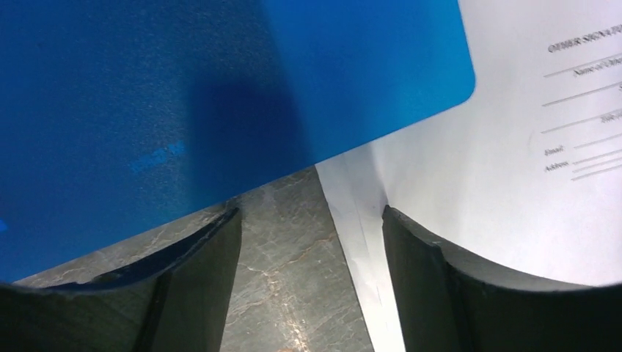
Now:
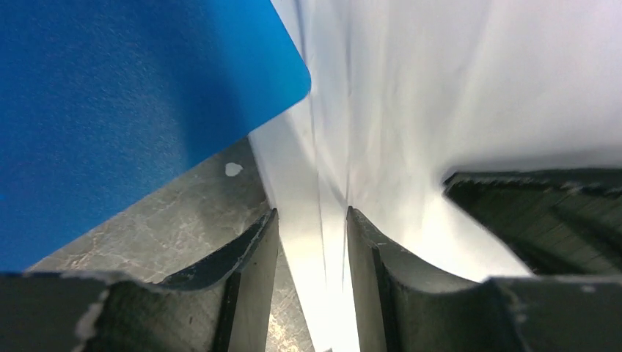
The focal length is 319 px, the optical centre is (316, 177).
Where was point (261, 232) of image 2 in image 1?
on the gripper
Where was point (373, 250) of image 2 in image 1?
on the gripper
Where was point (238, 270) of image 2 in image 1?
on the gripper
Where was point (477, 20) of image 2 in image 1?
out of view
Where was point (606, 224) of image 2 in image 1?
moved
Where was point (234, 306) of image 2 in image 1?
on the gripper
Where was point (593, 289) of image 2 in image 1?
on the gripper
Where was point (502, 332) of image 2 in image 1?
on the gripper
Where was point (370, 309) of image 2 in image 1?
on the gripper
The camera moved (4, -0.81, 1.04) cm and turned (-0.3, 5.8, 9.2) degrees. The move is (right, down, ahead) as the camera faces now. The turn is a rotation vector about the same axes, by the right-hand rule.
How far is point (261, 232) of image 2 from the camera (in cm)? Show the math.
Match in image 1: it moves with the camera, so can't triangulate
Estimated depth ≈ 11.0 cm
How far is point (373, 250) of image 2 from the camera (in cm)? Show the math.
Match in image 1: it moves with the camera, so can't triangulate
Estimated depth ≈ 9.2 cm
